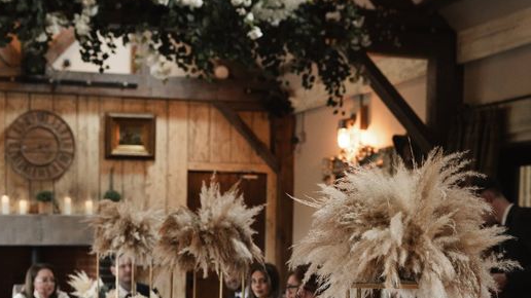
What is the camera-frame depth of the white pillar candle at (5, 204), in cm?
890.6
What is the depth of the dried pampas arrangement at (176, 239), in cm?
368.6
